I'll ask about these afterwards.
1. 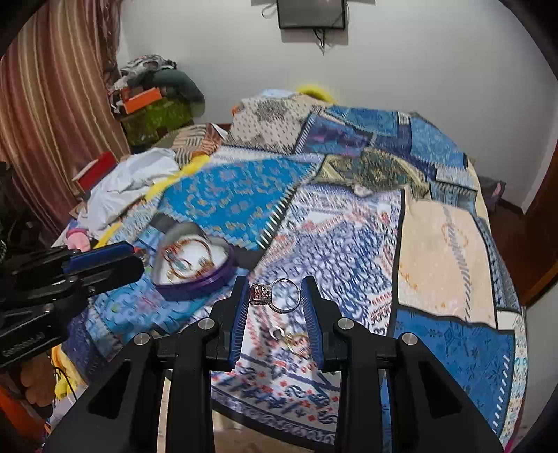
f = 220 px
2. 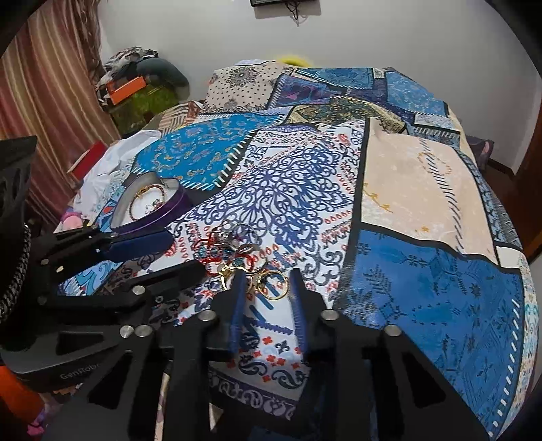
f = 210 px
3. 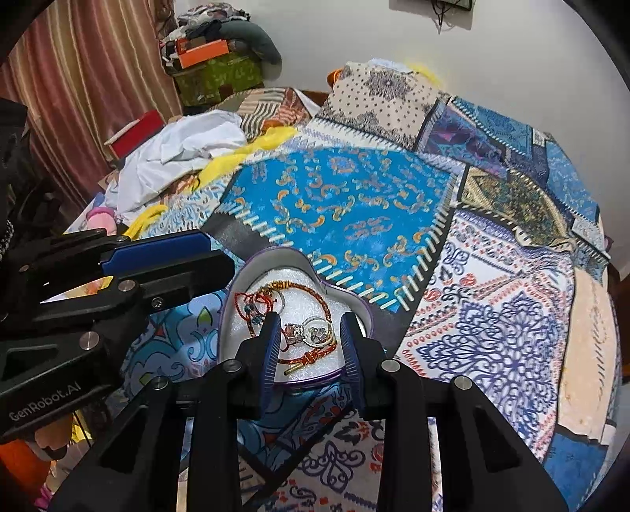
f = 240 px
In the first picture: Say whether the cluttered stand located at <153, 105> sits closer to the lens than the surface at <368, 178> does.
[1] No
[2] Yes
1
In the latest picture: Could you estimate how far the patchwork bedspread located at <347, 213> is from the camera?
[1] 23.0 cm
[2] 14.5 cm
1
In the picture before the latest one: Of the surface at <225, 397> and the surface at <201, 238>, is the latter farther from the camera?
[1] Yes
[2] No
1
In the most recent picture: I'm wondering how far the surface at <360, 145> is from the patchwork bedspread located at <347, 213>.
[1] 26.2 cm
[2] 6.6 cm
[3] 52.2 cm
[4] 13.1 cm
1
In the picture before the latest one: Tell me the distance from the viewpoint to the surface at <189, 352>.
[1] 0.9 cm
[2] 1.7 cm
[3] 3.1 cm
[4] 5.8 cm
4
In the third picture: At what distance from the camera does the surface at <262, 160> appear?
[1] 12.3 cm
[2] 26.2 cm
2
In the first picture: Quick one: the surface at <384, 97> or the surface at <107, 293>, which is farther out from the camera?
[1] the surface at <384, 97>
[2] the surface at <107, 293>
1
